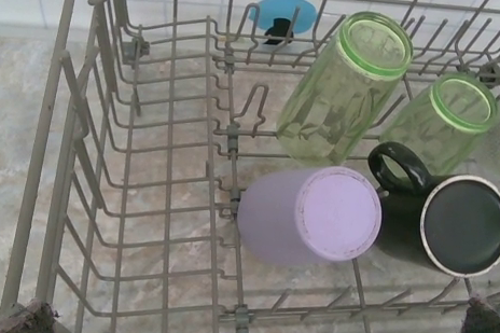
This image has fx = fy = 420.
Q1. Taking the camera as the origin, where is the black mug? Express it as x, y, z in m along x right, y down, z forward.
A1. (0.148, 0.035, 0.322)

